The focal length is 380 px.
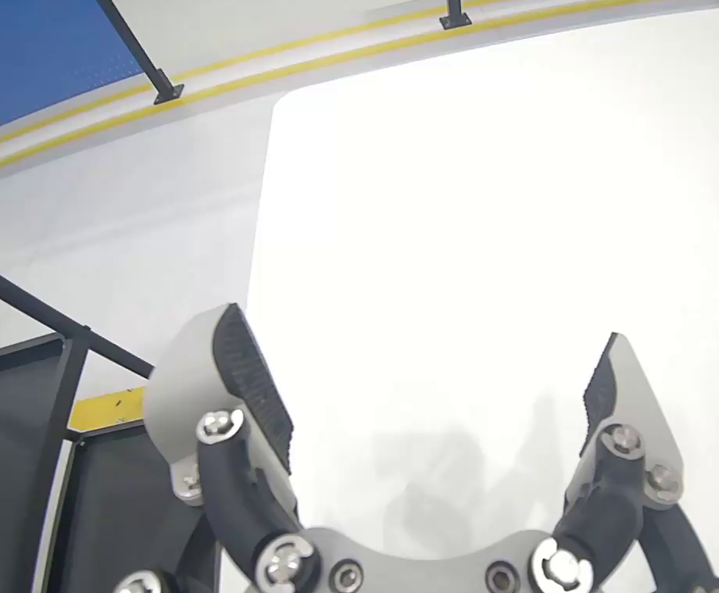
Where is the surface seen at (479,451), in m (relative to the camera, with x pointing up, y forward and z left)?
(-0.073, 0.165, -0.055)

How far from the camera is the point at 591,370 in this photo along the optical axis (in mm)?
174

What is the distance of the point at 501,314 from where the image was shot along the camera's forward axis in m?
0.202

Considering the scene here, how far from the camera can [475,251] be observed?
23.2cm

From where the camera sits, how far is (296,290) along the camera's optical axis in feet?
0.835

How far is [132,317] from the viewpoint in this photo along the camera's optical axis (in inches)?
39.80

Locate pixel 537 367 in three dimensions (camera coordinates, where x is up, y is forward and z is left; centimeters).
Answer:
(-3.7, 18.1, -9.2)

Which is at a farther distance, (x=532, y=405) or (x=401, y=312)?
(x=401, y=312)

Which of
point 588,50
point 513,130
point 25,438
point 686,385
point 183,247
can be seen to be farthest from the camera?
point 183,247

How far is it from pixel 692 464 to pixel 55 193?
1.792 m

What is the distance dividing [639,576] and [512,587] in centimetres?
12.7

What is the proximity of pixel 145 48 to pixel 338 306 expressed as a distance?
1585 mm

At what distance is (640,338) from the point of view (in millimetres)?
174

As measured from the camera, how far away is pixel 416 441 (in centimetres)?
17.5

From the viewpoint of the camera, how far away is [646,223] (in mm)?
212

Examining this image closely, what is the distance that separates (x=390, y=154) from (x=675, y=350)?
0.788ft

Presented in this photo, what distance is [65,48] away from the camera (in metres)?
1.297

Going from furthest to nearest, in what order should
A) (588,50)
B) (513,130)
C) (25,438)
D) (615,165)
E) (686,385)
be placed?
(25,438), (588,50), (513,130), (615,165), (686,385)

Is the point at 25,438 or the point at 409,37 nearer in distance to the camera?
the point at 25,438

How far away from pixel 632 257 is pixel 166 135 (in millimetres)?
1608

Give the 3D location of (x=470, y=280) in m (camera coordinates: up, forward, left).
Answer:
(0.010, 0.220, -0.067)

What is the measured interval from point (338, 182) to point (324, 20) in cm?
138.3

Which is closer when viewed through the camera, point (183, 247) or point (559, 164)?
point (559, 164)
